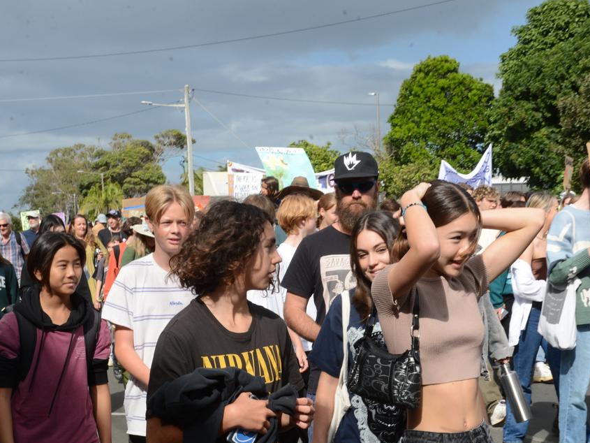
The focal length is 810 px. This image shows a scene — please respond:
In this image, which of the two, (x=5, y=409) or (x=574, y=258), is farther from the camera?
(x=574, y=258)

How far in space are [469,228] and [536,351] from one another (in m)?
4.25

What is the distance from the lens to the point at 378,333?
3.10 meters

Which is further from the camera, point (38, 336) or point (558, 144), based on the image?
point (558, 144)

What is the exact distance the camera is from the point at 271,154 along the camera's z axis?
656 inches

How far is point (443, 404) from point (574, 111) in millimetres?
34635

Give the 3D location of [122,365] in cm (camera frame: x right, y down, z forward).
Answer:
(-82, 68, 389)

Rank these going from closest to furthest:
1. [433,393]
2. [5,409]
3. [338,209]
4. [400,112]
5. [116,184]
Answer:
1. [433,393]
2. [5,409]
3. [338,209]
4. [400,112]
5. [116,184]

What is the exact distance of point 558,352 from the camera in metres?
6.27

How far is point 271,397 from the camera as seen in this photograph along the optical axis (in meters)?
2.40

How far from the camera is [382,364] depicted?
2897 mm

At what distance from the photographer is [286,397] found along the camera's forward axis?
7.90 ft

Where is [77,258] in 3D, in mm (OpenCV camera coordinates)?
(-1075, 182, 4060)

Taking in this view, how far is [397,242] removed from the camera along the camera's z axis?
316 centimetres

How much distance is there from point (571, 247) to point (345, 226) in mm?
1788

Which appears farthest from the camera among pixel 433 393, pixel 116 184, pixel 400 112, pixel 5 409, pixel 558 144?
pixel 116 184

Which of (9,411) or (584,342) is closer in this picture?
(9,411)

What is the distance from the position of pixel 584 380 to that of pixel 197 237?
375 cm

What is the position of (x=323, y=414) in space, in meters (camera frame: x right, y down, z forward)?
(0.12, 0.79, 3.35)

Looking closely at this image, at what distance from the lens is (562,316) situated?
547 cm

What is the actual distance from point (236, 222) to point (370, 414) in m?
1.00

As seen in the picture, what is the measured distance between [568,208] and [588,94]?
30806 millimetres

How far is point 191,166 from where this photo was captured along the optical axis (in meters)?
36.2
